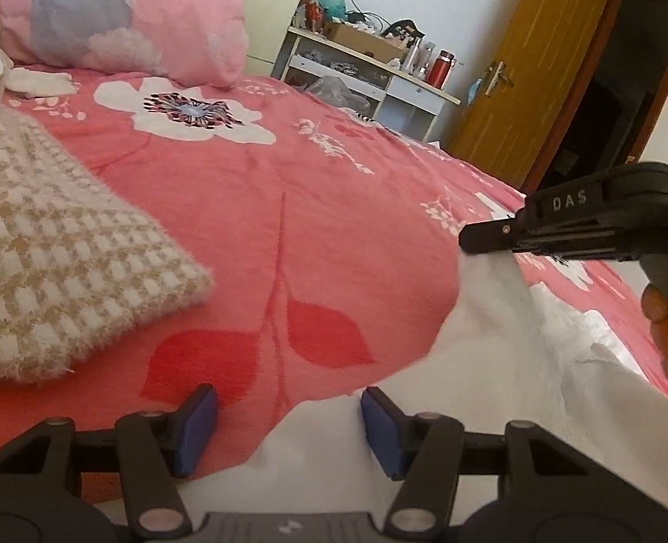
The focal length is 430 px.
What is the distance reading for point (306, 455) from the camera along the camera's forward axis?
0.420ft

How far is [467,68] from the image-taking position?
208.1cm

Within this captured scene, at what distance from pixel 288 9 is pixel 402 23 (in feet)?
2.262

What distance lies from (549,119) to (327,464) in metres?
2.696

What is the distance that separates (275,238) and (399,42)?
78.11 inches

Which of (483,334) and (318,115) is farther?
(318,115)

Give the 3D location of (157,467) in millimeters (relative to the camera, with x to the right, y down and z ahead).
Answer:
(-32, 37, 69)

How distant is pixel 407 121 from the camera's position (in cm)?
202.7

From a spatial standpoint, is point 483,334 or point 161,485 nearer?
point 161,485

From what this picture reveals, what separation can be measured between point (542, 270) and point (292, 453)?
18.50 inches

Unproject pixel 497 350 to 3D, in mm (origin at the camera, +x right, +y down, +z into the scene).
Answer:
(81, 37, 196)

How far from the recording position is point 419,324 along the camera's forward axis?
254 mm

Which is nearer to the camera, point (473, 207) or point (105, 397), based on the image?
point (105, 397)

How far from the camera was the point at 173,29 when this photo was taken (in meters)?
0.483

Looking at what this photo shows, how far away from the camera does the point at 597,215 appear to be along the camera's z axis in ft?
0.500

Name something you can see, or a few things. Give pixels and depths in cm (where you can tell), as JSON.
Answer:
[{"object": "red flowered bed", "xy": [313, 224], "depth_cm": 31.1}, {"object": "checked knit", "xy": [55, 247], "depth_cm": 13.1}, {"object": "white garment", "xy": [541, 373]}]

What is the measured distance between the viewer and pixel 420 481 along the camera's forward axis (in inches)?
2.76

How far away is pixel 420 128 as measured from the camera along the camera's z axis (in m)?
2.032
